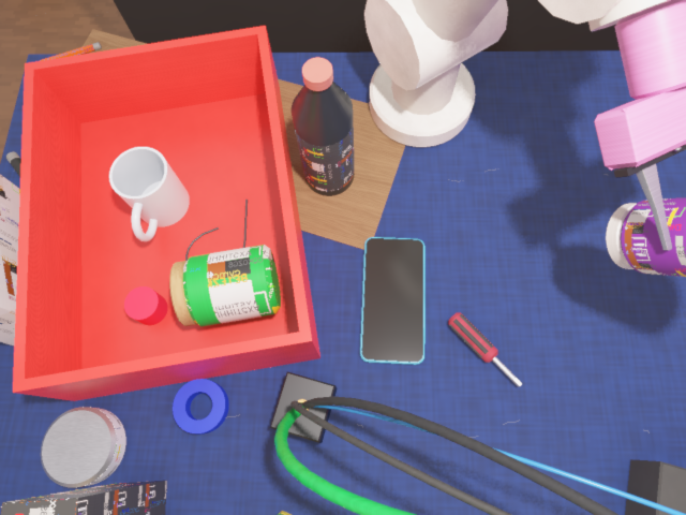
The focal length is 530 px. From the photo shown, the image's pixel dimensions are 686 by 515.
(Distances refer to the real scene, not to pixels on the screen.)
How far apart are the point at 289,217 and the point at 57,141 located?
343 millimetres

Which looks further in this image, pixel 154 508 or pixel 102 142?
pixel 102 142

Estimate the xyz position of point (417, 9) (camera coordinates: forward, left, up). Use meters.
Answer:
(0.546, -0.076, 0.254)

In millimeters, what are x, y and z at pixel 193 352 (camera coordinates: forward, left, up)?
(535, 150, -95)

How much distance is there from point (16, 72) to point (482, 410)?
1.774 m

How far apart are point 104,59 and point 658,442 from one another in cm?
79.8

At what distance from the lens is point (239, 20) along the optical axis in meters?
1.159

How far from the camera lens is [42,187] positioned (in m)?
0.629

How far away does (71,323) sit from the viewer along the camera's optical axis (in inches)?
25.31

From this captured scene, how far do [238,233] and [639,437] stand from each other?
21.24 inches

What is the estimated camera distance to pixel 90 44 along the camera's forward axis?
2.674 ft

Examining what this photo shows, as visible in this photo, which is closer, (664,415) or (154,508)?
(154,508)

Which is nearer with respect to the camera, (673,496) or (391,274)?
(673,496)

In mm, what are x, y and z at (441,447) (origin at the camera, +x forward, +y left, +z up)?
(613, -113, -218)

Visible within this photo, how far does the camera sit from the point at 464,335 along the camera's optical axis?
636 mm

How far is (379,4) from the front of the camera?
57.4 cm

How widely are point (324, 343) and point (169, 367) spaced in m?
0.191

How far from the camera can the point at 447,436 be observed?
1.351ft

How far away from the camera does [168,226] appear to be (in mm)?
709

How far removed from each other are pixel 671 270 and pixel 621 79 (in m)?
0.436

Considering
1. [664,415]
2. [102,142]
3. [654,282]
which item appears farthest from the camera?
[102,142]

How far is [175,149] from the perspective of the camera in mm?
747

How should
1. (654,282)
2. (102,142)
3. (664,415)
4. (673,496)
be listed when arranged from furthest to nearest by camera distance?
(102,142) → (654,282) → (664,415) → (673,496)
